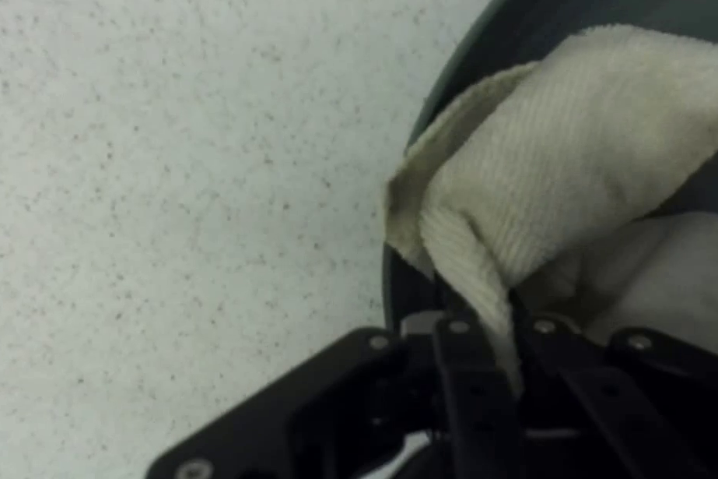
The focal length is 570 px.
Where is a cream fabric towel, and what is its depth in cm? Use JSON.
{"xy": [570, 141], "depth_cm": 15.0}
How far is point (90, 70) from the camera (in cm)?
19.1
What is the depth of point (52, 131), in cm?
19.8
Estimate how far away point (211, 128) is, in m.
0.196
